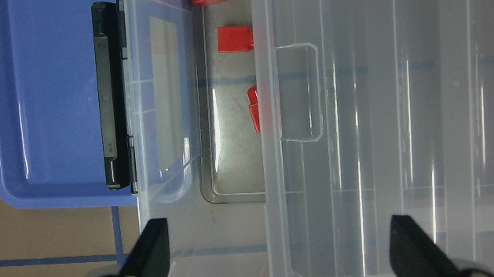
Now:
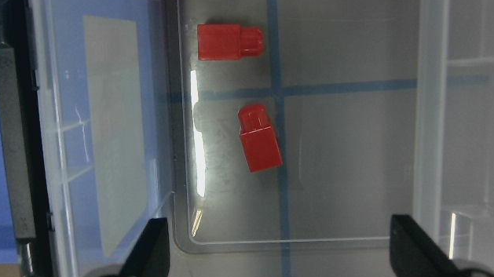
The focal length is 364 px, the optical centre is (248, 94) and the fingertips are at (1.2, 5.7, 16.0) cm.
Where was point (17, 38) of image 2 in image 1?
[110, 31]
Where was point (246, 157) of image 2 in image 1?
[254, 122]
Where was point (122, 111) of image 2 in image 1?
[169, 81]
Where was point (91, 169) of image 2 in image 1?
[154, 111]
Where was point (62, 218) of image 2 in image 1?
[138, 139]
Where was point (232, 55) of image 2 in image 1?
[242, 48]
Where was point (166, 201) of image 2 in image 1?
[195, 159]
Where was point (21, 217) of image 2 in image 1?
[108, 143]
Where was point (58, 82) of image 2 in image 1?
[138, 54]
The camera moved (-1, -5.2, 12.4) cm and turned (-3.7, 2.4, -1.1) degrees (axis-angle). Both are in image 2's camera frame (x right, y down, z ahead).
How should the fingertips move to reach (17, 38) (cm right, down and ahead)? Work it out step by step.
Same point in image 1: (110, 31)
Lens distortion: small
Without the rotation = (110, 31) rotated by (3.7, -2.4, 1.1) degrees = (92, 2)
Parallax in x = 92 - 17 = 75 px
Pixels from centre = 92 - 248 = -156 px
Depth = (focal length · move right - pixels from centre · move ahead) / parallax = (364 · (-1) - (-156) · 12.4) / 75 = (-364 - (-1934.4)) / 75 = 1570.4 / 75 = 20.9 cm
Right of the camera = (x - centre x) · depth / focal length = (17 - 248) · 20.9 / 364 = -13.3 cm
Down from the camera = (y - centre y) · depth / focal length = (38 - 94) · 20.9 / 364 = -3.2 cm
From the fingertips = (right, down, depth) - fingertips = (-13.3, -3.2, 20.9) - (1.2, 5.7, 16.0) = (-14.5, -8.9, 4.9) cm
Is that point where the fingertips would close? no
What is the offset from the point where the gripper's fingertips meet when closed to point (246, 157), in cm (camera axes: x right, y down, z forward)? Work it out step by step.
Same point in image 1: (254, 122)
Lens distortion: small
Without the rotation = (254, 122) rotated by (3.7, -2.4, 1.1) degrees = (238, 98)
Parallax in y = 98 - 157 = -59 px
Pixels from centre = 98 - 94 = 4 px
Depth = (focal length · move down - pixels from centre · move ahead) / parallax = (364 · (-5.2) - 4 · 12.4) / (-59) = (-1892.8 - 49.6) / (-59) = -1942.4 / (-59) = 32.9 cm
Right of the camera = (x - centre x) · depth / focal length = (246 - 248) · 32.9 / 364 = -0.2 cm
Down from the camera = (y - centre y) · depth / focal length = (157 - 94) · 32.9 / 364 = 5.7 cm
From the fingertips = (right, down, depth) - fingertips = (-0.2, 5.7, 32.9) - (1.2, 5.7, 16.0) = (-1.4, 0.0, 16.9) cm
Is that point where the fingertips would close? no
